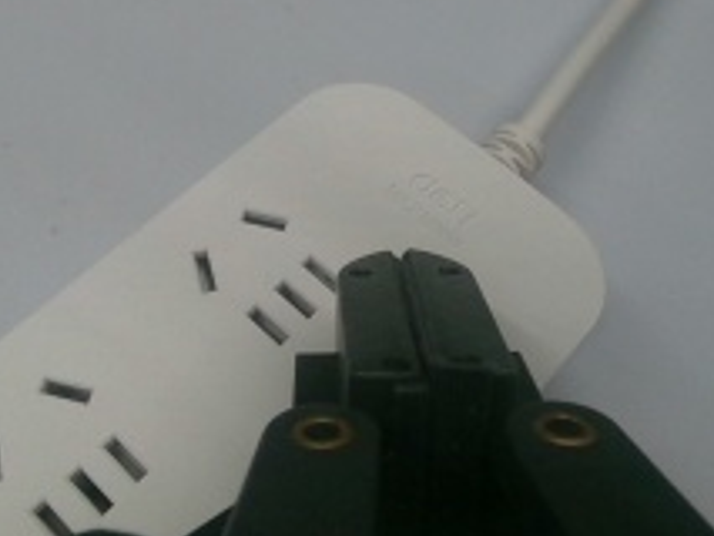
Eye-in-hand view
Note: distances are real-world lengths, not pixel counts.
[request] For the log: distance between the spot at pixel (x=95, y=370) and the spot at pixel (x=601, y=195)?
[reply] 12 centimeters
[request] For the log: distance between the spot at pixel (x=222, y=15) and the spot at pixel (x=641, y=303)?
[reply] 12 centimeters
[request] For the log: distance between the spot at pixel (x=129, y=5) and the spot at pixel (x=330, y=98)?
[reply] 8 centimeters
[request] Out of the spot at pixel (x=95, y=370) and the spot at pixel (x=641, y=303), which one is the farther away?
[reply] the spot at pixel (x=641, y=303)
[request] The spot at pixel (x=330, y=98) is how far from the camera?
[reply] 13 centimeters
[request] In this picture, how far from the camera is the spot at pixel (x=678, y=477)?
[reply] 14 centimeters
